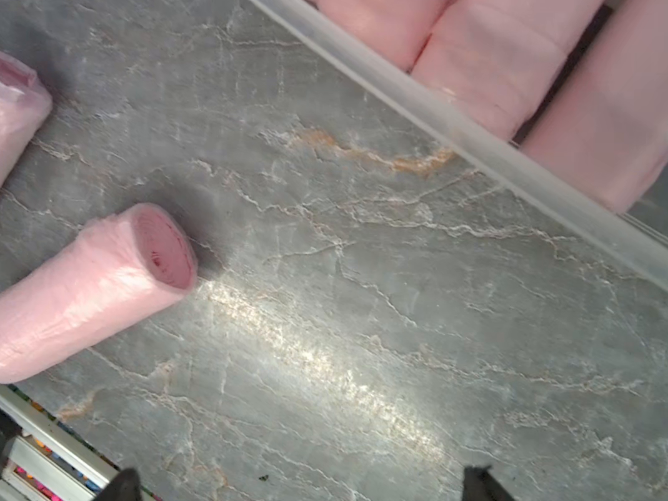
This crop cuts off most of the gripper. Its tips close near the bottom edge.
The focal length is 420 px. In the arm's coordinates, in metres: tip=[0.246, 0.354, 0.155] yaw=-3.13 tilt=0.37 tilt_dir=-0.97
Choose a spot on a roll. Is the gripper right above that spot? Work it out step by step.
Roll: pixel (125, 271)
Going straight down, the gripper lands at: (353, 316)
Gap right in the image ≈ -0.108 m
Gap up in the image ≈ 0.027 m
Image right, in the arm's axes = (cos(yaw), sin(yaw)) = (cos(-3.13), sin(-3.13)) = (-1.000, -0.012)
Image up, in the arm's axes = (-sin(yaw), cos(yaw)) = (0.012, -1.000)
Move = gap right · image right + gap up · image up = -0.108 · (-1.000, -0.012) + 0.027 · (0.012, -1.000) = (0.108, -0.026) m
Target = tip + move = (0.246, 0.354) + (0.108, -0.026) = (0.354, 0.328) m
Distance to move = √(0.108² + (-0.026)²) = 0.111 m
Lined up (within 0.02 m)? 0.111 ≥ 0.02, so no
